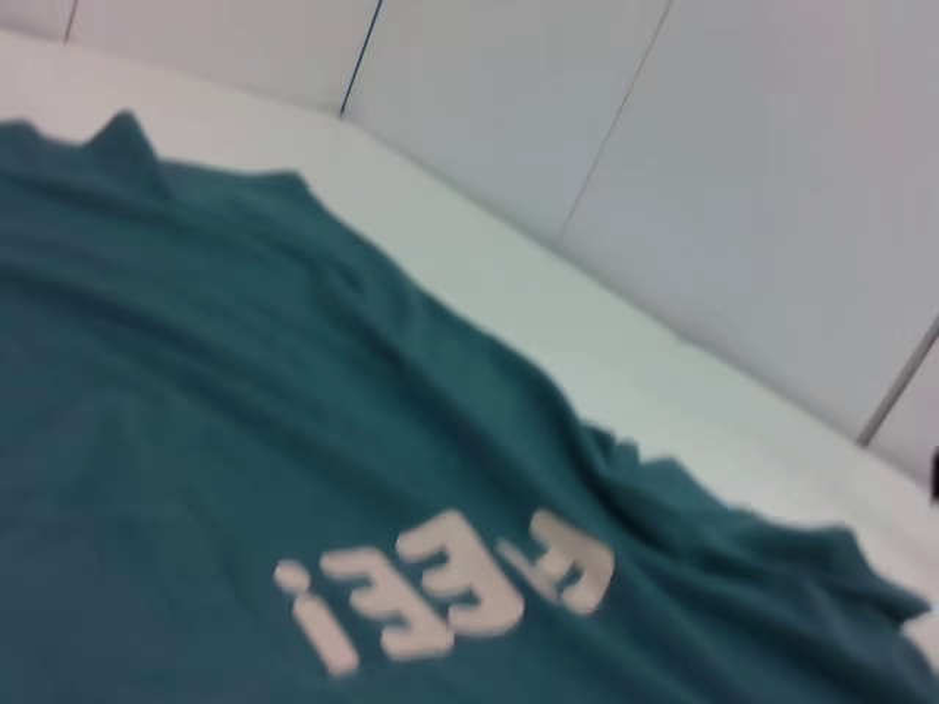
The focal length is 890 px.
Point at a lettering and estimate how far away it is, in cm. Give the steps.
Pixel: (448, 588)
Edge pixels: (424, 523), (500, 633)
Size in pixels = sqrt((500 - 424)^2 + (633 - 523)^2) = 134 px
Physical size: about 5.6 cm
Distance = focal length * physical size / size in pixels = 890 * 5.6 / 134 = 37.2 cm
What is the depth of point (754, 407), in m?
0.795
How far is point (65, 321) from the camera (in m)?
0.411
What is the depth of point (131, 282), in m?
0.469
